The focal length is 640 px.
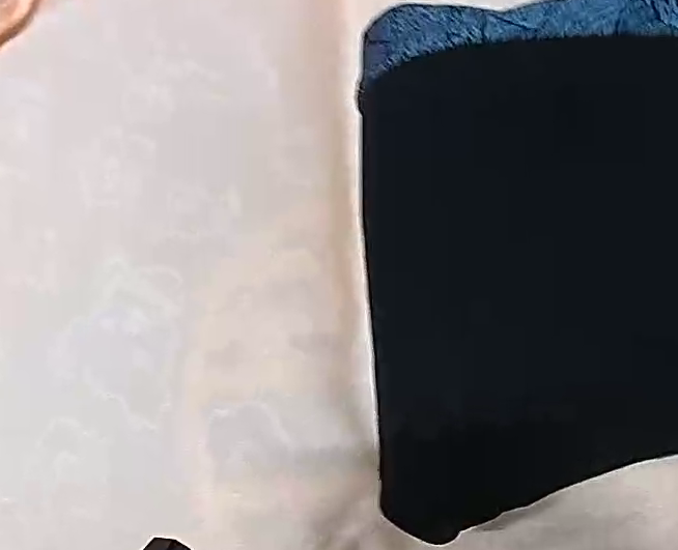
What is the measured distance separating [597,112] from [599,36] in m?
0.035

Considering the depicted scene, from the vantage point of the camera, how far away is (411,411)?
0.219 metres

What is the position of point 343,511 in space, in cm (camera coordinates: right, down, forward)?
(0.0, 10.9, 28.1)

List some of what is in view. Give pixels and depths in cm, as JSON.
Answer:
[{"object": "dark pants", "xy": [674, 265], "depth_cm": 19.9}, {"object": "cream cushion", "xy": [95, 295], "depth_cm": 33.0}]

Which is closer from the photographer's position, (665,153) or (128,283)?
(665,153)

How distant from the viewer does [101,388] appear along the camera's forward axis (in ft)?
1.031

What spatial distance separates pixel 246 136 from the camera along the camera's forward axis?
346mm

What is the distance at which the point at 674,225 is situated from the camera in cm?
20.1

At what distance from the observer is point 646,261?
7.94 inches

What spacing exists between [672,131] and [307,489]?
0.220 metres

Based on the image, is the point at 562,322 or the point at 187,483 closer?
the point at 562,322

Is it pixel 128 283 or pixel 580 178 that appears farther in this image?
pixel 128 283

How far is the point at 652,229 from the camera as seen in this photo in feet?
0.666

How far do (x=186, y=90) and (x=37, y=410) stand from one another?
0.650 ft

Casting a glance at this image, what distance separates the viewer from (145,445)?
301 millimetres

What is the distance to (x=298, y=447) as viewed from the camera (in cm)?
29.0

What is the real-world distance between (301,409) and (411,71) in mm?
159

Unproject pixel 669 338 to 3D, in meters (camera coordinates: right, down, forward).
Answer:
(0.112, 0.020, 0.195)
